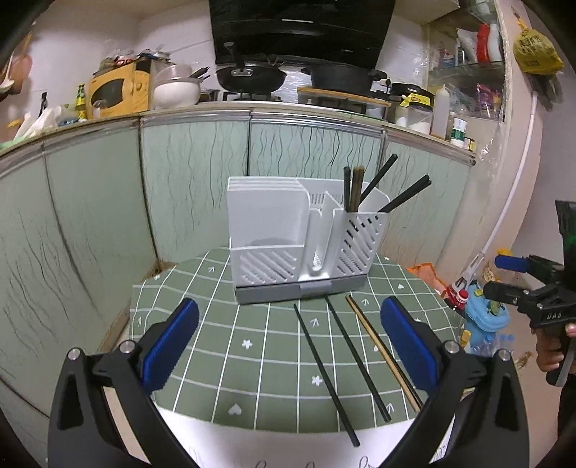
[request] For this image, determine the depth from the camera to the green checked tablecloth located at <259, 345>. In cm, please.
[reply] It's 28.2 centimetres away.
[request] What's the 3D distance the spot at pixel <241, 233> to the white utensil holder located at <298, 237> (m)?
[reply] The distance is about 0.080 metres.
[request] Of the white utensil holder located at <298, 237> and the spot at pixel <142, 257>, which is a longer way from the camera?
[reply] The more distant is the spot at pixel <142, 257>.
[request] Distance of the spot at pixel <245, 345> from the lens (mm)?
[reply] About 280 millimetres from the camera.
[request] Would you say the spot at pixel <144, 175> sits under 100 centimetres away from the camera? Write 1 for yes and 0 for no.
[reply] 1
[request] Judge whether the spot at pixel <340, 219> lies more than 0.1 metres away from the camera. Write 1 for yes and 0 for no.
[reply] 1
